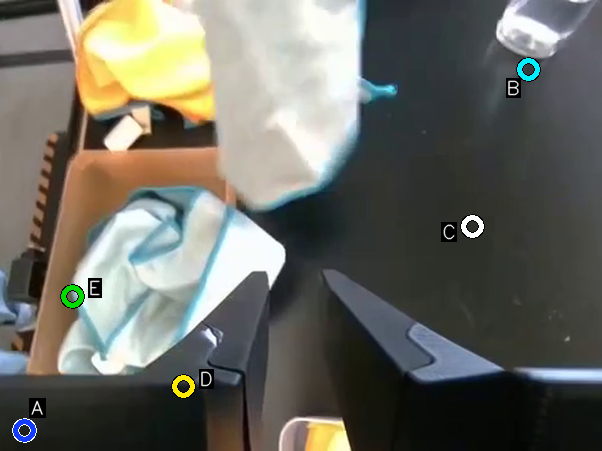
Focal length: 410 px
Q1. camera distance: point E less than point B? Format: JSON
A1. {"estimate": true}

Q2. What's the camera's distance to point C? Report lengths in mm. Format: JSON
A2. {"estimate_mm": 461}

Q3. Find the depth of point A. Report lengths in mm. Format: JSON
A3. {"estimate_mm": 32}

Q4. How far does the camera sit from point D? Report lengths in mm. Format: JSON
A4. {"estimate_mm": 34}

